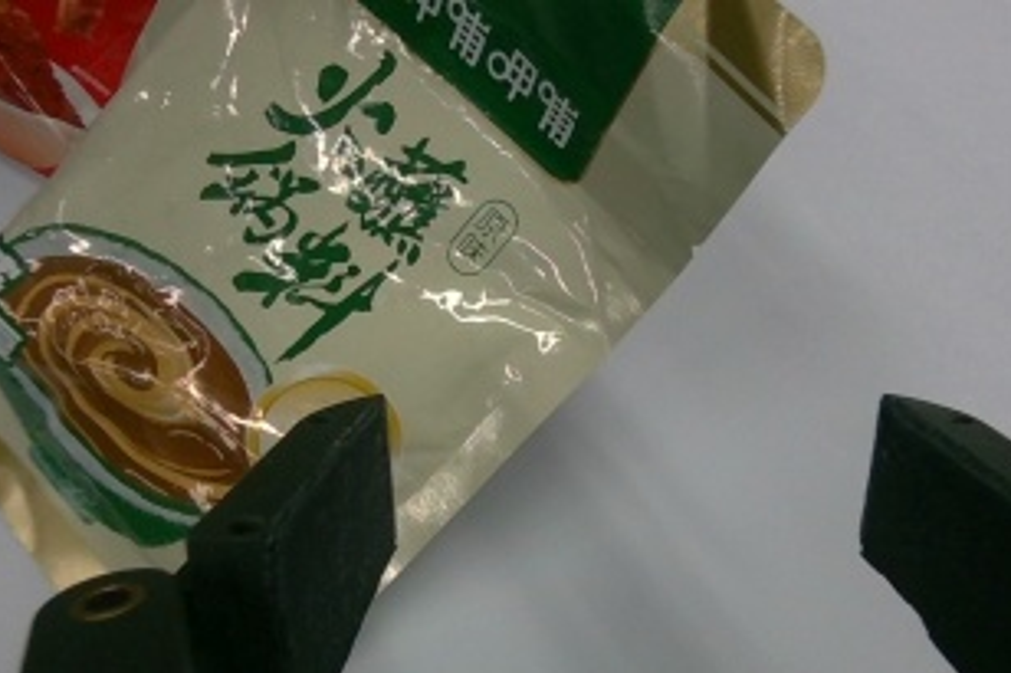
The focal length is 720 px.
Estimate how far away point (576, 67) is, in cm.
13.7
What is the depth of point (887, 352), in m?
0.20
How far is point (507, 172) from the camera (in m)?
0.15
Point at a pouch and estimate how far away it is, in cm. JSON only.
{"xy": [369, 247], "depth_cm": 14.7}
